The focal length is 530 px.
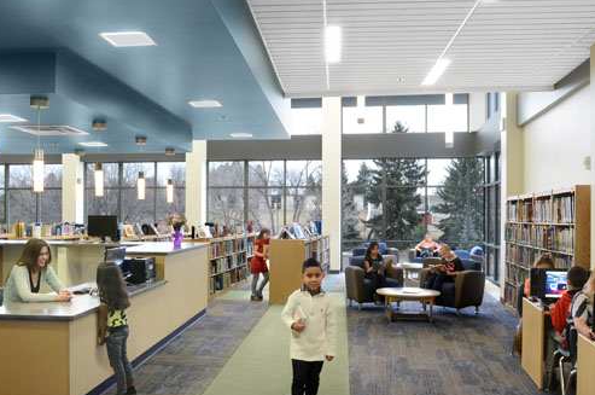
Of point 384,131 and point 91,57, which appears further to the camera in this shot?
point 384,131

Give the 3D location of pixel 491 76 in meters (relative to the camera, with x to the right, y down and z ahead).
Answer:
(2.77, -1.72, 7.70)

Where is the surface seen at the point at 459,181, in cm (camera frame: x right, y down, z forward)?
(468, -45, 1552)

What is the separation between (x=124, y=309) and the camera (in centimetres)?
521

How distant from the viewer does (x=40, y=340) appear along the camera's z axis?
446 centimetres

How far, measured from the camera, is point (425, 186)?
15.8 meters

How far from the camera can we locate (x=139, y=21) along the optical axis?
14.1 feet

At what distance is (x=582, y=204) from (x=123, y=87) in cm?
607

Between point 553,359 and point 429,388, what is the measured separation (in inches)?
48.2

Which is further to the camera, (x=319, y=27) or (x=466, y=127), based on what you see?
(x=466, y=127)

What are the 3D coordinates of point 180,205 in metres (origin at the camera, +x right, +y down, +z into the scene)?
(-3.69, 0.27, 16.53)

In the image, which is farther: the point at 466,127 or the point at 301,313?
the point at 466,127

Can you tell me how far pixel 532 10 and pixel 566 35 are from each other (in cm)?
106

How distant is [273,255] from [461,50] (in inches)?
209

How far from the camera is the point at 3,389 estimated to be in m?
4.47

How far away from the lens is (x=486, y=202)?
14363 mm

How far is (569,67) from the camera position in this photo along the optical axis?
7.38 metres

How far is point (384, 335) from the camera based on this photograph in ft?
25.5

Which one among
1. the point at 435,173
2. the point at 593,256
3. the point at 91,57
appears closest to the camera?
the point at 91,57

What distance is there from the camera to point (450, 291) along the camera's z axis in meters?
9.34

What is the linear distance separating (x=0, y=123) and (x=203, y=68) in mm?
3155

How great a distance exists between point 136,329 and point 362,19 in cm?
420

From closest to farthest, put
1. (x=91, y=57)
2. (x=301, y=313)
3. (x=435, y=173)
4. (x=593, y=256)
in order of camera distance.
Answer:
1. (x=301, y=313)
2. (x=91, y=57)
3. (x=593, y=256)
4. (x=435, y=173)
